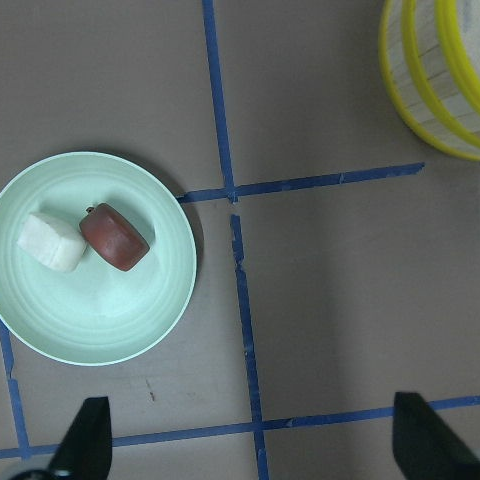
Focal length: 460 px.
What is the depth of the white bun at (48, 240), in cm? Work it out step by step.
Actual size ≈ 6.2 cm
Edges: (22, 227), (81, 257)
Apparent size = √((81 - 22)² + (257 - 227)²) = 66 px
Distance = focal length · actual size / apparent size = 460 · 6.2 / 66 = 43.2 cm
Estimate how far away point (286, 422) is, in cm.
47.6
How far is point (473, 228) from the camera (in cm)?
45.1
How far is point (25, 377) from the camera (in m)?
0.472
